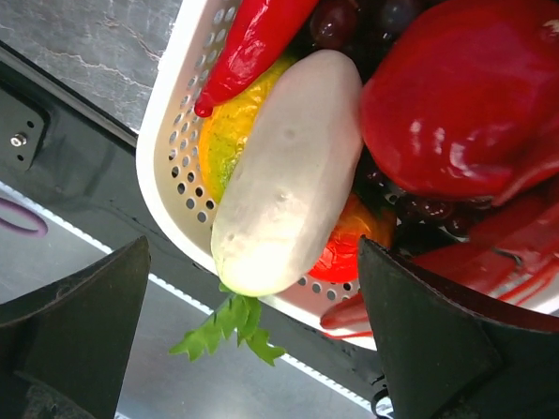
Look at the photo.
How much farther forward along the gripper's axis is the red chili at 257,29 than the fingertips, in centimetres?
roughly 6.8 cm

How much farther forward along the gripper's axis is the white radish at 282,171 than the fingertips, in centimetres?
roughly 2.8 cm

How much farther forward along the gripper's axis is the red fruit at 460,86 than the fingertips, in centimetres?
roughly 1.7 cm

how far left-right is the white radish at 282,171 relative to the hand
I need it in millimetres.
right: 13 mm

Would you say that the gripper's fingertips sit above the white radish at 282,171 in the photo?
no

